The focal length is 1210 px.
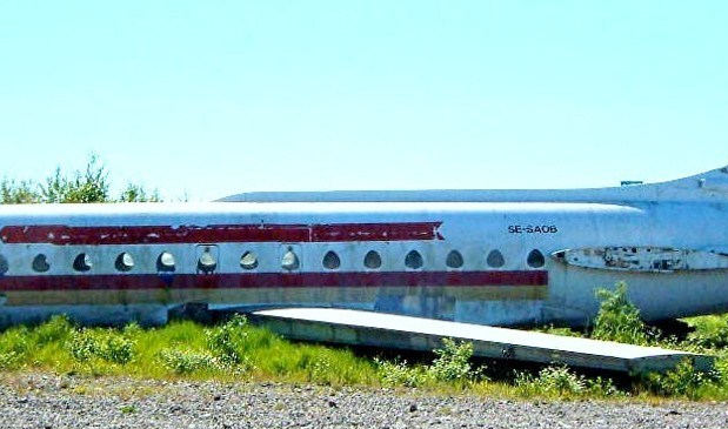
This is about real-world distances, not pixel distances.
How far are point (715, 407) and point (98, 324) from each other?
1116 centimetres

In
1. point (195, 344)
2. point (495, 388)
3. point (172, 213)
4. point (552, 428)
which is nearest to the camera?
point (552, 428)

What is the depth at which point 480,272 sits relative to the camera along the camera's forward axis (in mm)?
21063

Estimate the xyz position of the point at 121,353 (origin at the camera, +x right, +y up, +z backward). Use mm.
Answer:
(-3287, -1885, -16410)

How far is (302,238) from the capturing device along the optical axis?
20796 mm

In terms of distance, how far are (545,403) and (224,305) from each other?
29.2 feet

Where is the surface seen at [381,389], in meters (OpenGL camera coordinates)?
(0.20, -2.03, -13.96)

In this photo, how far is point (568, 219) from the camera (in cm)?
2174

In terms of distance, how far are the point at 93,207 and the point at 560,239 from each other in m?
8.18

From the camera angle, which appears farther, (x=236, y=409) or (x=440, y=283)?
(x=440, y=283)

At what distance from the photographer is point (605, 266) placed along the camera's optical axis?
21.4 m

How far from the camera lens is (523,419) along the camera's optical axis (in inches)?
442

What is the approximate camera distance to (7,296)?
19922 millimetres

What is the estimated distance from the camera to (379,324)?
17.5 meters

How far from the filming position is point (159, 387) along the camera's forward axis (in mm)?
13805

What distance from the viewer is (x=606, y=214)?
21959mm

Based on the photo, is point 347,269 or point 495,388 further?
point 347,269

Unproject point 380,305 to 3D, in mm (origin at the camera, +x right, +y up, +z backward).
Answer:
(285, -1567, -20905)

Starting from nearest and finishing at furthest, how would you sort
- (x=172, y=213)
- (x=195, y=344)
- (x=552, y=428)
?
(x=552, y=428), (x=195, y=344), (x=172, y=213)

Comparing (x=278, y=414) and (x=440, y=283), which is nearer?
(x=278, y=414)

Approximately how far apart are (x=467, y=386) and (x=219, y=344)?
13.5 feet

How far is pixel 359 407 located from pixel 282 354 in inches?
175

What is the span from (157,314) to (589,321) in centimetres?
762
